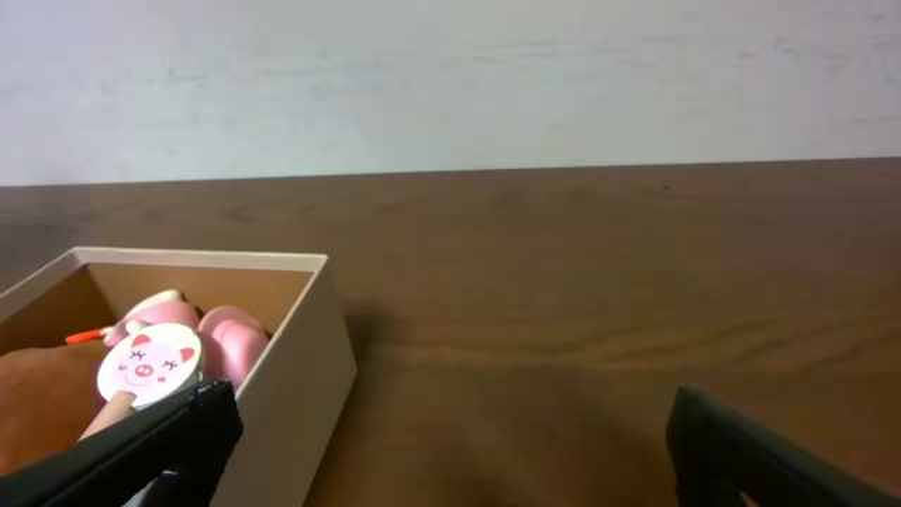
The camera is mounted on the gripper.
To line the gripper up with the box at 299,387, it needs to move 7.7 cm left.
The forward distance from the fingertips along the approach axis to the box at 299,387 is 11.3 cm.
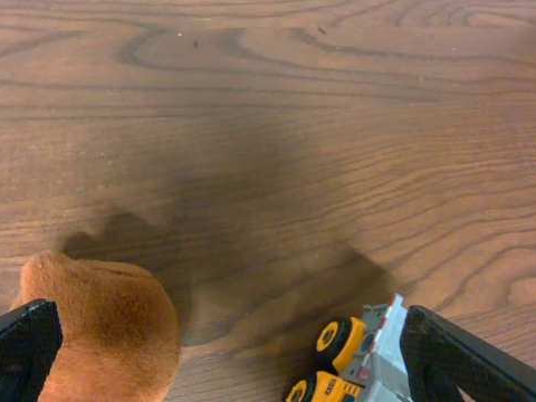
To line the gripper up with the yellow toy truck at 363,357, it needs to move 7.4 cm right.
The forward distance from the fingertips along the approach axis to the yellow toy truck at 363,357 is 7.0 cm.
